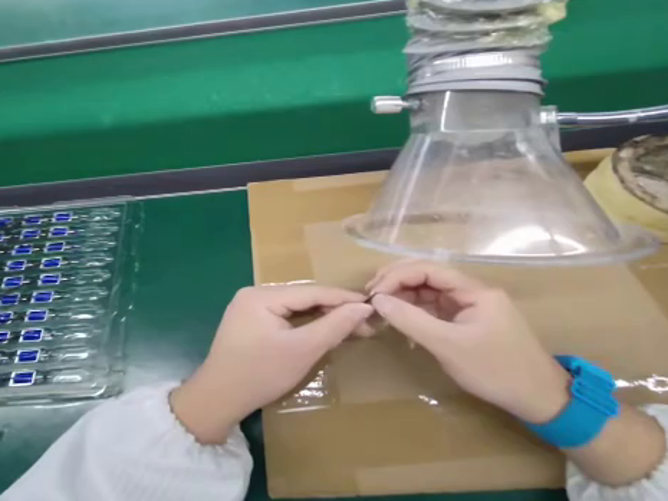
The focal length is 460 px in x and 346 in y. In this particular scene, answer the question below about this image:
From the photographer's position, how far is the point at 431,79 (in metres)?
0.27

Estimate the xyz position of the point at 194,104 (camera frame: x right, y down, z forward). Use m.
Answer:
(-0.177, -0.244, 0.527)

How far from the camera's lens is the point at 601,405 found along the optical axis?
319mm

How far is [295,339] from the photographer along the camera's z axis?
0.33 meters

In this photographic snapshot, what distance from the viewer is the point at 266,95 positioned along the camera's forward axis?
0.52m

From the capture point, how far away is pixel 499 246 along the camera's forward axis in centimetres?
28.6

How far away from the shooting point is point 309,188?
449 mm

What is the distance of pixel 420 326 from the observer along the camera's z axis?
0.32m

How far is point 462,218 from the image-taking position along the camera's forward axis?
0.949 feet

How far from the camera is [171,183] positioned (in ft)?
1.47
